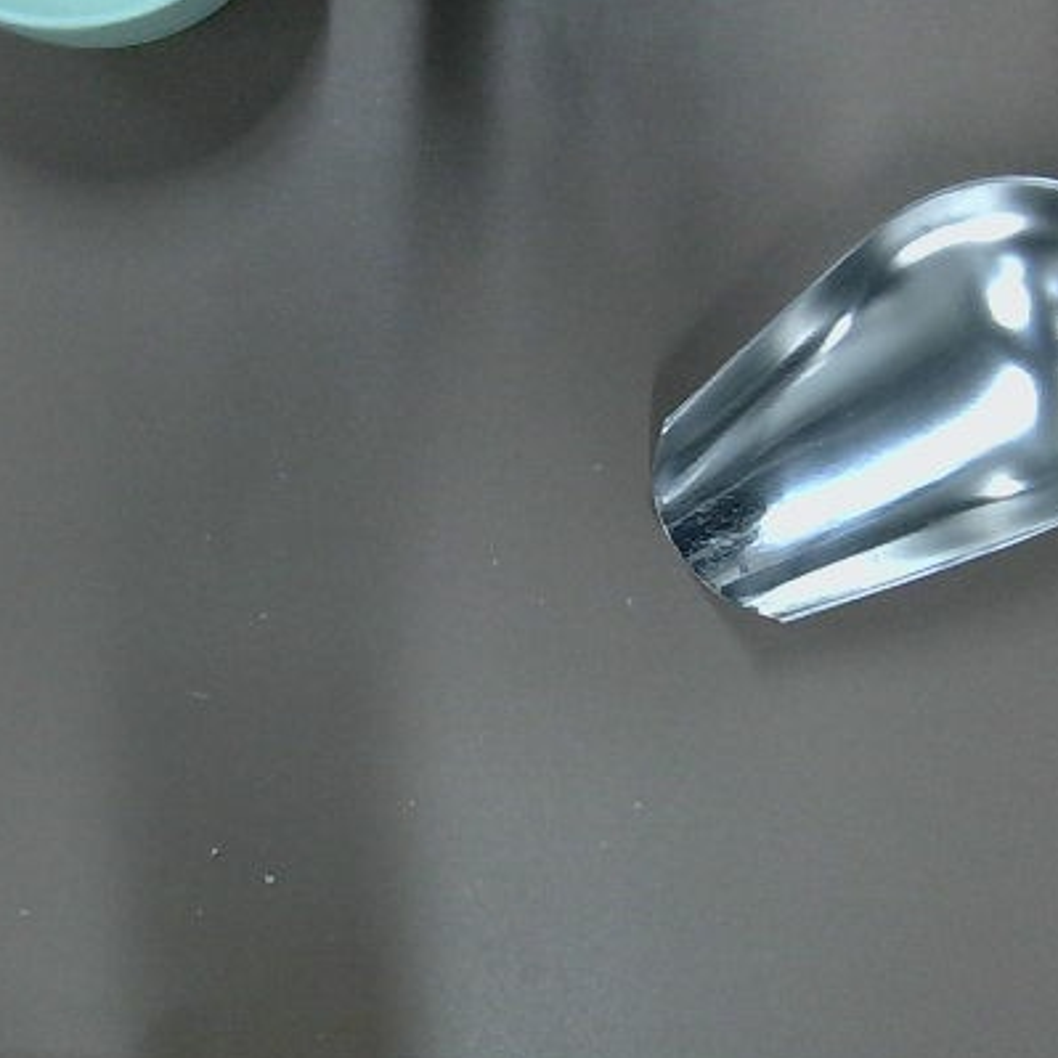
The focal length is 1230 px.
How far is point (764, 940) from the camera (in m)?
0.383
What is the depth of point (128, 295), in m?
0.391
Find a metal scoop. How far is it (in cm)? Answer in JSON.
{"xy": [979, 375], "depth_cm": 35.0}
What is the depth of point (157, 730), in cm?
39.2
